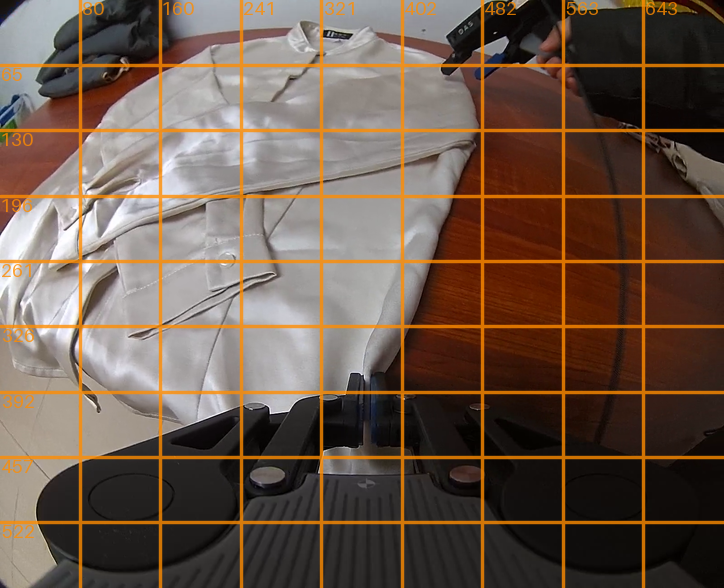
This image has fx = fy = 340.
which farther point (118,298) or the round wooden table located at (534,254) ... The round wooden table located at (534,254)
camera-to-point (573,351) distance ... 207 mm
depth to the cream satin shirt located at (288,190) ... 262 mm
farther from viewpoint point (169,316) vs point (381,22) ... Point (381,22)
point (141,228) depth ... 226 mm
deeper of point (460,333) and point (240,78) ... Point (240,78)
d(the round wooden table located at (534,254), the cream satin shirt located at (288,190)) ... 205 mm
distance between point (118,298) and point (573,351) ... 328 mm
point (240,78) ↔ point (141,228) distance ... 298 mm
